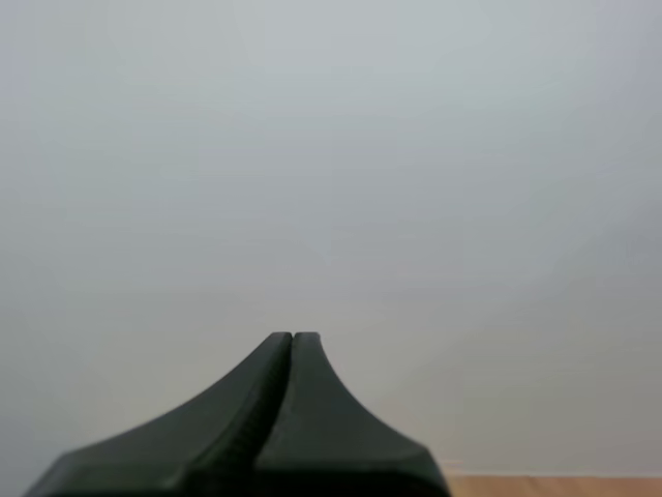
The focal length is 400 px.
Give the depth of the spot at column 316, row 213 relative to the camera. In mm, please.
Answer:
Around 408 mm.
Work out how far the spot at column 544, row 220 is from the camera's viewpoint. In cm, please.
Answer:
Around 41 cm.
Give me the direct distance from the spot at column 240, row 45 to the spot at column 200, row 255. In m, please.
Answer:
Around 0.21 m.
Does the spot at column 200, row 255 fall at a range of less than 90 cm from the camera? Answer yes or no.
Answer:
Yes.
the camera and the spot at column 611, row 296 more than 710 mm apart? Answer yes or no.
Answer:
No.
